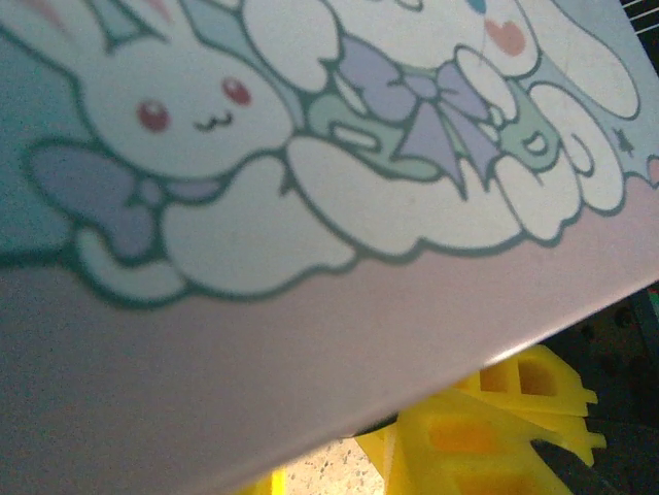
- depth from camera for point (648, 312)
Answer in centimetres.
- Depth: 11.8 centimetres.
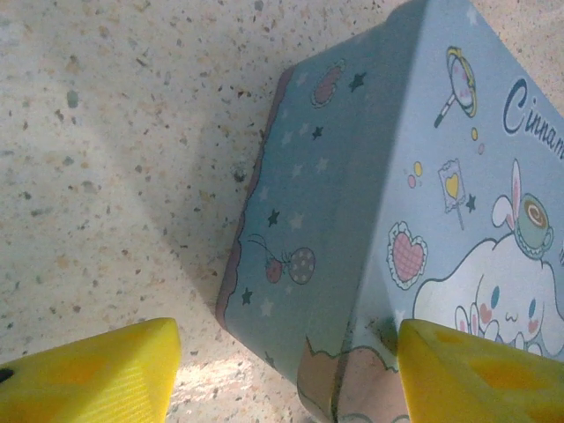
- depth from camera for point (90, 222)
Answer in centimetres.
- Depth: 11.5 centimetres.
